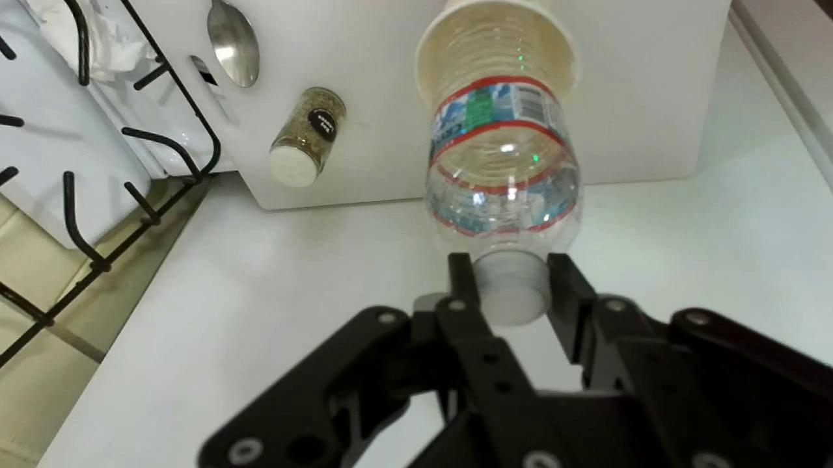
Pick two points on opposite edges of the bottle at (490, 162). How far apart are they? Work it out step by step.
Actual size ≈ 5.9 cm
Opposite edges: (428, 165), (576, 159)
Size in pixels = √((576 − 428)² + (165 − 159)²) = 148 px
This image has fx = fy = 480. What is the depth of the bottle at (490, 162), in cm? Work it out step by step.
Distance = focal length × actual size ÷ size in pixels = 480 × 5.9 ÷ 148 = 19.1 cm
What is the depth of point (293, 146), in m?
0.358
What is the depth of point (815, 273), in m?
0.334
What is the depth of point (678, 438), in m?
0.074
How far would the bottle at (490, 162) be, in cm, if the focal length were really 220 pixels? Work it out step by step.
Distance = focal length × actual size ÷ size in pixels = 220 × 5.9 ÷ 148 = 8.8 cm
